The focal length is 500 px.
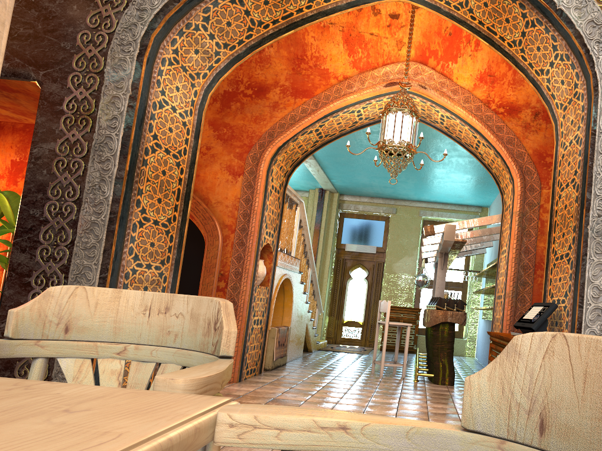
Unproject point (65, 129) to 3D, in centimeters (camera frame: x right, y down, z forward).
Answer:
(-178, -73, 452)

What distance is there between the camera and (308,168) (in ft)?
41.7

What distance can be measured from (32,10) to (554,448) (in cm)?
523

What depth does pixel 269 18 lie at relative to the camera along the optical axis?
5210 mm

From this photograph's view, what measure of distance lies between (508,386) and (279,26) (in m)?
5.22

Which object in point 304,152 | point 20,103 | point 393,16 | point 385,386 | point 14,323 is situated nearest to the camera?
point 14,323

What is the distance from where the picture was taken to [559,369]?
617mm

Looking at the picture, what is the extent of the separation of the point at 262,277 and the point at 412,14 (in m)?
4.20

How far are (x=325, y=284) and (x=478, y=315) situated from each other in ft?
14.9

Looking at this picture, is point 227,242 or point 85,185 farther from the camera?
point 227,242

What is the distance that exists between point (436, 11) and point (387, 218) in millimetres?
10059

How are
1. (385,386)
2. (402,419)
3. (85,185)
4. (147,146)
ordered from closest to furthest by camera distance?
1. (402,419)
2. (85,185)
3. (147,146)
4. (385,386)

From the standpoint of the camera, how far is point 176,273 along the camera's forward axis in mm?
5292

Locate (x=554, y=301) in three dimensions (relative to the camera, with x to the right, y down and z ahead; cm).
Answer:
(221, 67, 405)

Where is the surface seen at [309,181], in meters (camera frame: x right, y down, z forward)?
(0.25, -1.19, 14.20)

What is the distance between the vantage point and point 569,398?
0.59 meters

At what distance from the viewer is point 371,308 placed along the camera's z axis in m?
14.7

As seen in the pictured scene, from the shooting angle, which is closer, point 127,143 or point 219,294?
point 127,143

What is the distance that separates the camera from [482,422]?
700 mm

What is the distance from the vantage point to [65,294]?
168cm

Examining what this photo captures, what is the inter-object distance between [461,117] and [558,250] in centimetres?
348

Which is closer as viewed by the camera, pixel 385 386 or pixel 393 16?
pixel 393 16

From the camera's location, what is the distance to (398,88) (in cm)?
732
